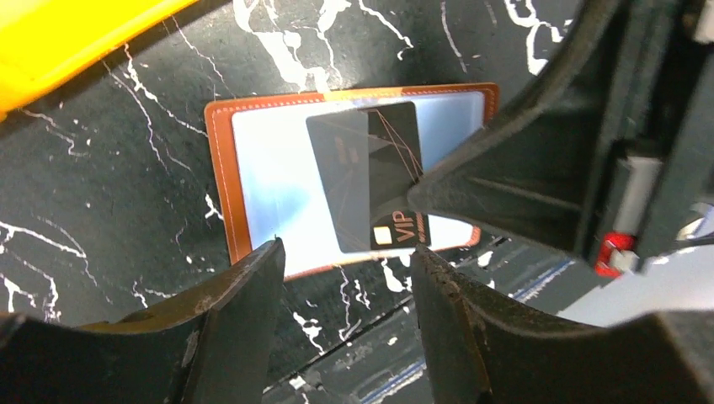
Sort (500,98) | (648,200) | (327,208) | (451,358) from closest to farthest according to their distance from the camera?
(451,358), (648,200), (327,208), (500,98)

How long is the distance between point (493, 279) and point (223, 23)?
0.259m

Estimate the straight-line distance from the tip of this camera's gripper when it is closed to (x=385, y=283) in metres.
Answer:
0.109

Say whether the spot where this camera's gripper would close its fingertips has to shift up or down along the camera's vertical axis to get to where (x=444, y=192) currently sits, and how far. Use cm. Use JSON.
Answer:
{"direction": "up", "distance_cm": 2.4}

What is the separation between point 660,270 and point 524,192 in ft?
1.197

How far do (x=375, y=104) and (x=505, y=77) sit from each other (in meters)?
0.093

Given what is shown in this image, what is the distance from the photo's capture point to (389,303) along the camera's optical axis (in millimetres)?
258

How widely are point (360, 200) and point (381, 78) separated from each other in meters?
0.066

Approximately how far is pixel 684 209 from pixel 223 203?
7.23 inches

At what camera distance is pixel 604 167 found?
0.122 meters

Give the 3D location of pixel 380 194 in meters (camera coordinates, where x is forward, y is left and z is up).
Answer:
(0.200, -0.016, 0.006)

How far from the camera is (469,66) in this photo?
21.0 centimetres

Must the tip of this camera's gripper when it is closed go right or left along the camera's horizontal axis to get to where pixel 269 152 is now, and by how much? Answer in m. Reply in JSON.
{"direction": "left", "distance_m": 0.038}

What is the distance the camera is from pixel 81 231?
0.168m

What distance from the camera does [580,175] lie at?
140 mm

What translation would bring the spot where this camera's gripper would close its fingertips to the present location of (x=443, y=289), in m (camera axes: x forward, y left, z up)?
(-0.053, -0.027, -0.005)

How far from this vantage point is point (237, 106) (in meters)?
0.171

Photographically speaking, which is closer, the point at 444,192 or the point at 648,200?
the point at 648,200

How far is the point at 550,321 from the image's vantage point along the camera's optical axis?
70 millimetres

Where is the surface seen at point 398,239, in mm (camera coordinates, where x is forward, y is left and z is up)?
(211, -28, -20)

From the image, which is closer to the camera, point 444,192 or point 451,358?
point 451,358

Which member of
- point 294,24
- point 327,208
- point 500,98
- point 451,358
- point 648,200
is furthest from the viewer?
point 500,98

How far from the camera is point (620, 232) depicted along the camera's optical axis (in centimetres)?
12.5

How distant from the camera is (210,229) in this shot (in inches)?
7.49

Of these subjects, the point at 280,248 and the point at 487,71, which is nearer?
the point at 280,248

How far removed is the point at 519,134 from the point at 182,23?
5.76 inches

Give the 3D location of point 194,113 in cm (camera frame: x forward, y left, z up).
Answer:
(16.7, 7.2, 4.3)
